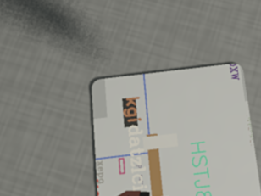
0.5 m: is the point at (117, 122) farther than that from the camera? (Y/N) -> N
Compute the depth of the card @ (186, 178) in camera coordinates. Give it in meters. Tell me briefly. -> Roughly 0.188 m.
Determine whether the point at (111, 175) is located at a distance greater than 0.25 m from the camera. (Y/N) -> N
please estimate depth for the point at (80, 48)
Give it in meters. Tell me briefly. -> 0.206 m, roughly.
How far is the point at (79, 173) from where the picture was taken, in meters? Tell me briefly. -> Somewhere near 0.194 m.
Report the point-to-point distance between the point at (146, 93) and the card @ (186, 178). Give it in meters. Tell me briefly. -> Close to 0.033 m.
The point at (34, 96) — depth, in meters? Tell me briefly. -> Depth: 0.203 m.
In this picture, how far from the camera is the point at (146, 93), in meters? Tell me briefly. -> 0.197 m from the camera.
